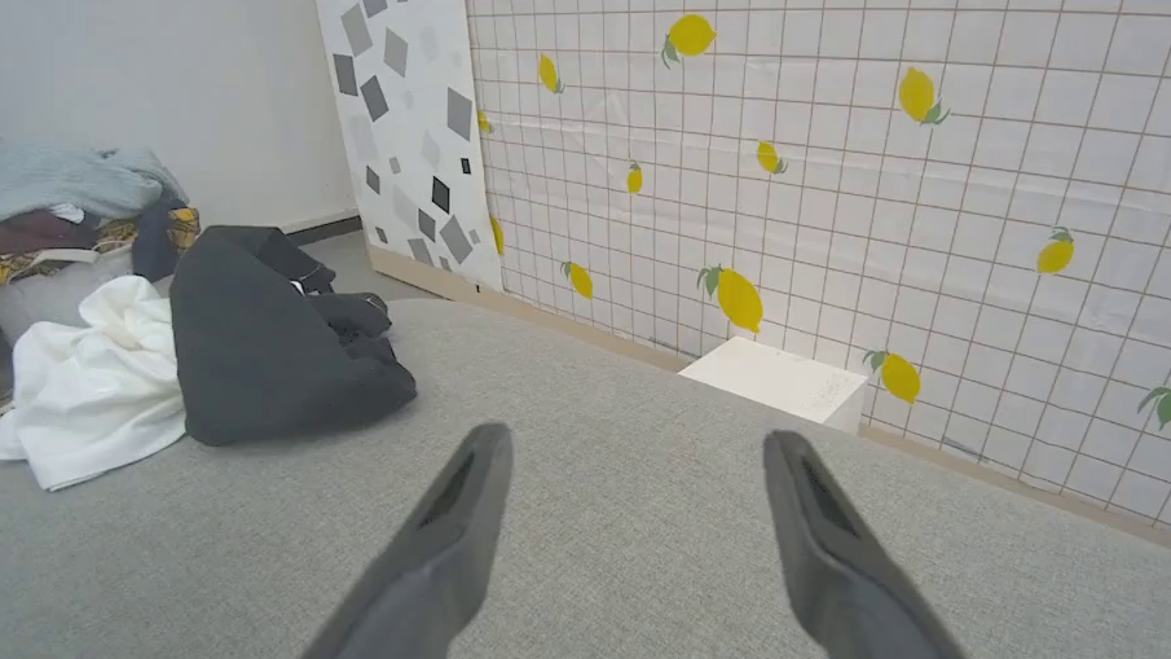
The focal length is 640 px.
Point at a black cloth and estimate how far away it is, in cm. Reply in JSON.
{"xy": [287, 367], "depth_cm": 37.4}
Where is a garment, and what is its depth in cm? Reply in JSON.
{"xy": [92, 418], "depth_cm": 36.9}
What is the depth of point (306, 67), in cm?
181.3
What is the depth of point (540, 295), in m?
1.303
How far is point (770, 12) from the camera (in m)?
0.783
